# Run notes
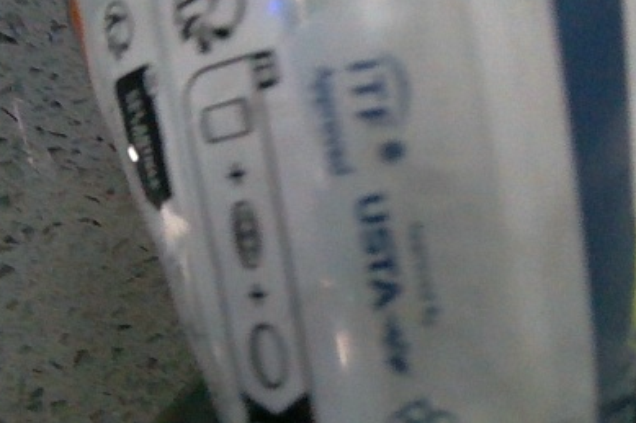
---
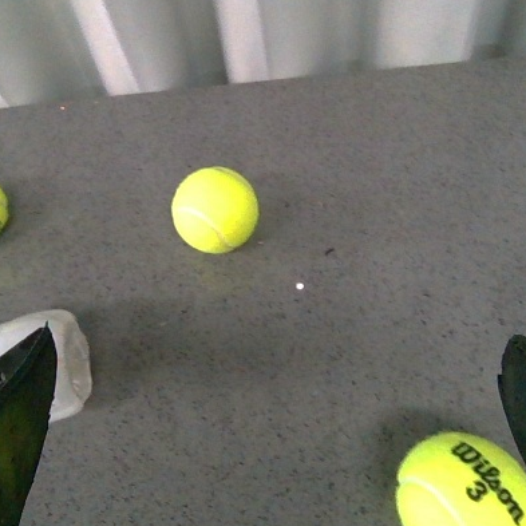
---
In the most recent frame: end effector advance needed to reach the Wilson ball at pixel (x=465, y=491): 0.08 metres
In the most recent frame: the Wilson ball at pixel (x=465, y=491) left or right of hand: right
